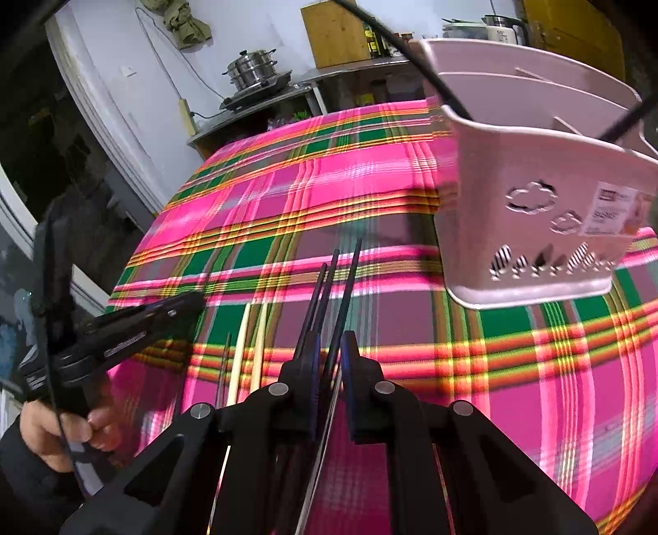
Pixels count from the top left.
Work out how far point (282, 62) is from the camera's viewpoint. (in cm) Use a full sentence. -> Relative to the camera, point (282, 62) sits at a depth of 110.2cm.
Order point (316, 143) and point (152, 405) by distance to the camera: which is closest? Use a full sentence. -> Of the two, point (316, 143) and point (152, 405), the one nearest the camera is point (152, 405).
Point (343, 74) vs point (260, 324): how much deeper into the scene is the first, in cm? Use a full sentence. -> From the viewpoint, point (343, 74) is farther than point (260, 324) by approximately 86.2cm.
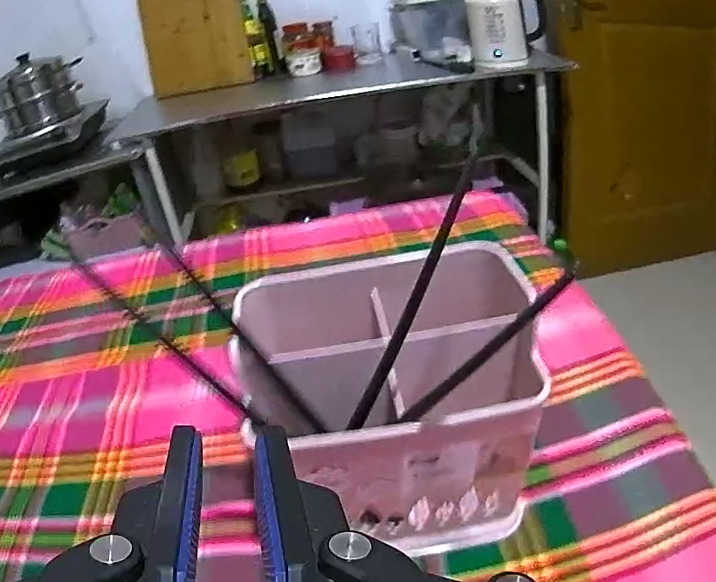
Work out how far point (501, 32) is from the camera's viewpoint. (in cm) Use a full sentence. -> Relative to the camera, point (501, 32) sits at a depth of 117.4cm.
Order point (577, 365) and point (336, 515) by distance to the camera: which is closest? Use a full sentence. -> Of the two, point (577, 365) and point (336, 515), the one nearest the camera is point (336, 515).
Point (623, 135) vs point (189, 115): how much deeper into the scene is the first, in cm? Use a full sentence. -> From the viewpoint, point (623, 135) is farther than point (189, 115) by approximately 21.6cm.
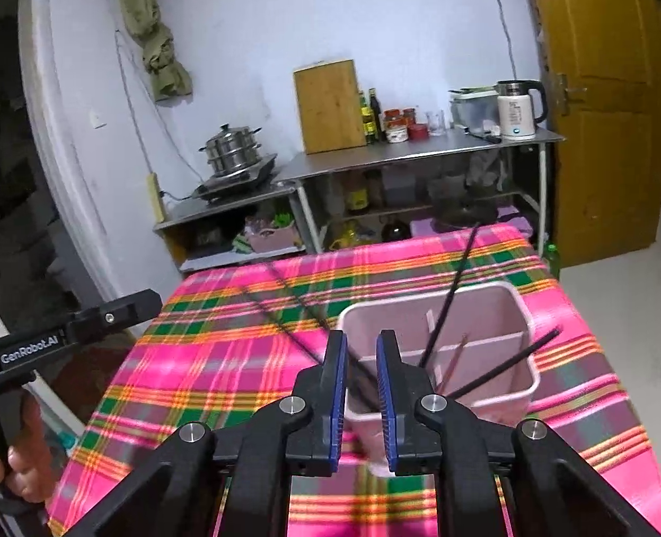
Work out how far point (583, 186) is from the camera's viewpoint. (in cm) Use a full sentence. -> Relative to the camera, point (583, 186) sits at a depth of 114.2cm.
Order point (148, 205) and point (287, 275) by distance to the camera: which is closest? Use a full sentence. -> Of the two, point (148, 205) and point (287, 275), the one nearest the camera is point (287, 275).
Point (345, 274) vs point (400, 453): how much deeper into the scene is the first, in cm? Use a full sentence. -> From the viewpoint, point (345, 274) is farther than point (400, 453) by approximately 53.2cm.
